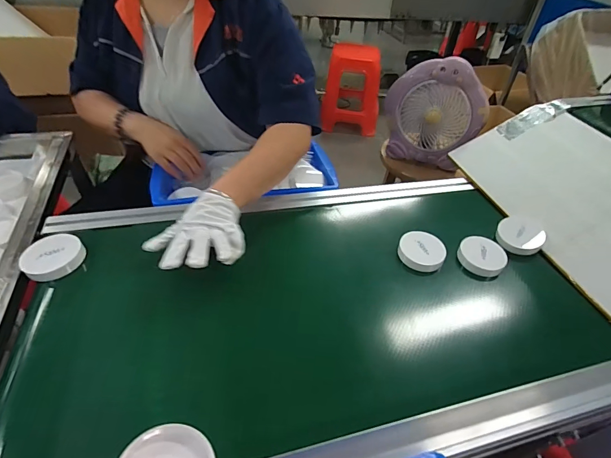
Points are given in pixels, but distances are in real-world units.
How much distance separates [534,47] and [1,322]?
2595 mm

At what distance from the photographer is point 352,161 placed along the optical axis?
2.14 metres

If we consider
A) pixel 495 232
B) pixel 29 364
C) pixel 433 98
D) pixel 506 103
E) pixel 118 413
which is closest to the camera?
pixel 118 413

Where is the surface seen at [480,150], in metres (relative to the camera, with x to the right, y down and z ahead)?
(0.388, -0.173, 0.771)

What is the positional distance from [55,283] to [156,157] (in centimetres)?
31.7

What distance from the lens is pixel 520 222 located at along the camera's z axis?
637mm

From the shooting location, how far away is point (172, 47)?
27.98 inches

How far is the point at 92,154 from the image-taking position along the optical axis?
1462 millimetres

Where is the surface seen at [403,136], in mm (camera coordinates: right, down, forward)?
(275, -257, 989)

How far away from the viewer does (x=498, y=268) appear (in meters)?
0.58

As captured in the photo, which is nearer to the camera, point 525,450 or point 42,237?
point 42,237

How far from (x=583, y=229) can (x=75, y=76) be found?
1.05 m

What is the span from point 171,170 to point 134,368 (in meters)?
0.46

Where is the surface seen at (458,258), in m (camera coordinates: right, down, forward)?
(0.271, 0.052, 0.620)

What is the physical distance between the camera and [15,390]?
447mm

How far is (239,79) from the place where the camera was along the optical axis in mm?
702

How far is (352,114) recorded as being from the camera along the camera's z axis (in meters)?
2.44

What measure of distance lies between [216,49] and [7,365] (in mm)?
574

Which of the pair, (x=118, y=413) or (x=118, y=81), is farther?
(x=118, y=81)

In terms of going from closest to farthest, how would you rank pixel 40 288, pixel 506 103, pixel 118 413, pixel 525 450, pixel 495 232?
pixel 118 413
pixel 40 288
pixel 495 232
pixel 525 450
pixel 506 103

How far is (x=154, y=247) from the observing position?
55.8 centimetres

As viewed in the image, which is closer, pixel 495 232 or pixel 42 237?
pixel 42 237

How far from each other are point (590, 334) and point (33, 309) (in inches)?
31.81
